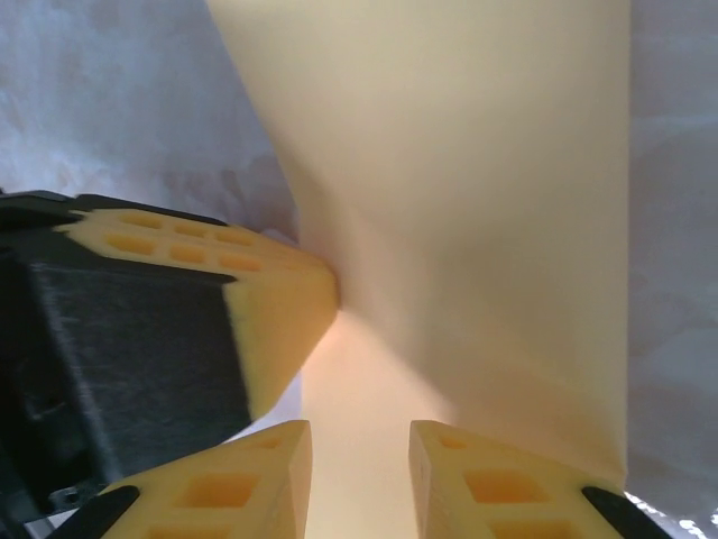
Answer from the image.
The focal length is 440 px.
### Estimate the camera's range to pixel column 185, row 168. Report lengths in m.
0.158 m, roughly.

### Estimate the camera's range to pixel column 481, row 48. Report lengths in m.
0.091 m, roughly.

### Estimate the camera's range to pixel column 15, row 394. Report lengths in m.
0.076 m, roughly.

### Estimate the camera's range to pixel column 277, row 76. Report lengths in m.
0.126 m, roughly.

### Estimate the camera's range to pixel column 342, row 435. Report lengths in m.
0.134 m, roughly.

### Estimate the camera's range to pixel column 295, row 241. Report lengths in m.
0.133 m, roughly.

